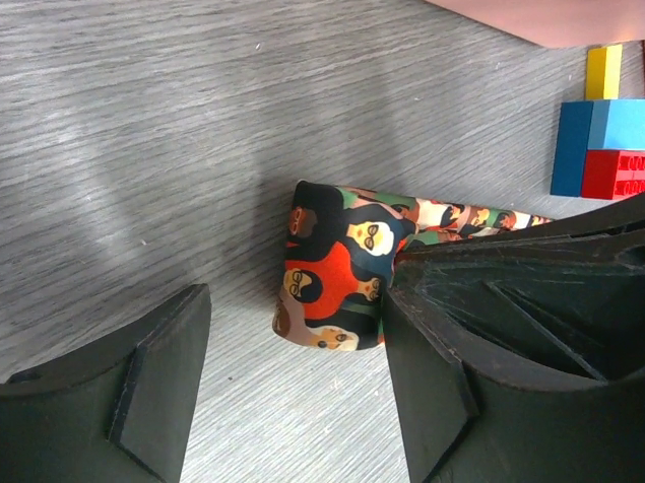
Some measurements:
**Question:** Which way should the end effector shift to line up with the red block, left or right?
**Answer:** Right.

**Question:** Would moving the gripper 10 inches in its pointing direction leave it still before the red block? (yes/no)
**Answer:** No.

